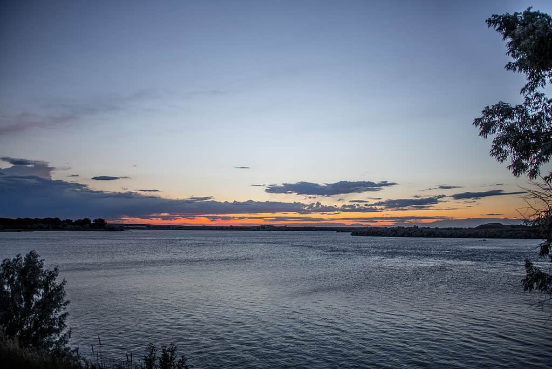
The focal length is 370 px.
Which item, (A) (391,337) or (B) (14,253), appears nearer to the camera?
(A) (391,337)

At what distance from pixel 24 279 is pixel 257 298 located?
1913 centimetres

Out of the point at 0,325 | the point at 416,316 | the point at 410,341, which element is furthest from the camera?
the point at 416,316

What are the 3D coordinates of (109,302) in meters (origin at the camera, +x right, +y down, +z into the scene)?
(-13.89, 9.85, 31.16)

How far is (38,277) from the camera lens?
18.2 metres

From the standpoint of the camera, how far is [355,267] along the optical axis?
58.9 meters

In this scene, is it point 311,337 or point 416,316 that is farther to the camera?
point 416,316

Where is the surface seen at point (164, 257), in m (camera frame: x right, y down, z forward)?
(-23.54, 15.35, 78.81)

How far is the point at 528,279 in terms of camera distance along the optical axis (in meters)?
16.0

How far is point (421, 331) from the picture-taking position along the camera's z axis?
22.4m

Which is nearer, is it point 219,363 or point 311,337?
point 219,363

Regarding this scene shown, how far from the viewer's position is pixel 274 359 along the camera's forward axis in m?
18.2

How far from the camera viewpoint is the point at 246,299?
3291cm

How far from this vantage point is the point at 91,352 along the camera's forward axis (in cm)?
1919

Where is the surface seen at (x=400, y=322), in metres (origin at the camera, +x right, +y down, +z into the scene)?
(8.14, 9.02, 24.41)

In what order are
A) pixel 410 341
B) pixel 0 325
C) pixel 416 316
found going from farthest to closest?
pixel 416 316, pixel 410 341, pixel 0 325

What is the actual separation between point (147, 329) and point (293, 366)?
10.7 m

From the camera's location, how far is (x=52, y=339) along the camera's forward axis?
57.4 feet

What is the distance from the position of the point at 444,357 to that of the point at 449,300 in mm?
14938

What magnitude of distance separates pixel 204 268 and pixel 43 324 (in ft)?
134

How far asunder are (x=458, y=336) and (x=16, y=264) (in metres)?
23.9

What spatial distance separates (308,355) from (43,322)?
12.6 meters

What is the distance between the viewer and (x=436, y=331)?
73.3 ft
